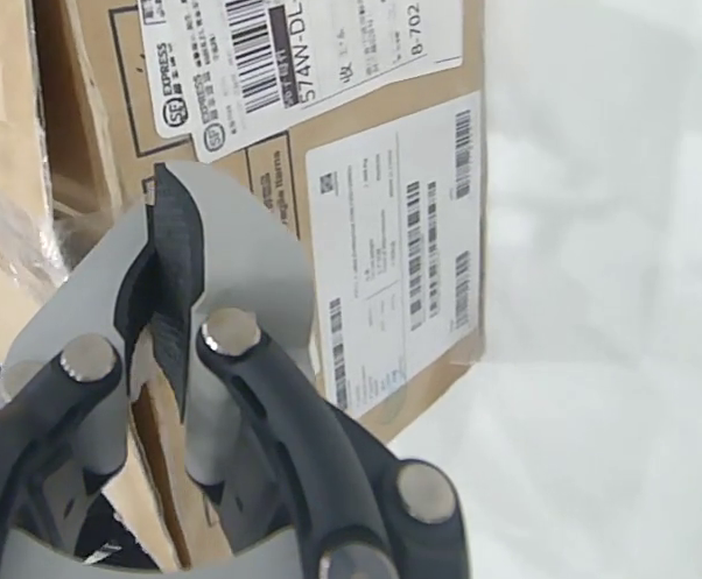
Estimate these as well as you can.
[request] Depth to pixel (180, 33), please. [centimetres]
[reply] Its depth is about 11.8 cm.
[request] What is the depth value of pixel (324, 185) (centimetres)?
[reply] Roughly 17.1 cm from the viewpoint.
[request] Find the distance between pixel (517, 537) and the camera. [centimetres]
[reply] Estimated at 32.8 cm.
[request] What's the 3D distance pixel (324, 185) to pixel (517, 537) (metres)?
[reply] 0.231 m
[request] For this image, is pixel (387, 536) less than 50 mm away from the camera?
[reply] No.
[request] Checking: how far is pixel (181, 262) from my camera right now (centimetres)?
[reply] 9.8 cm.
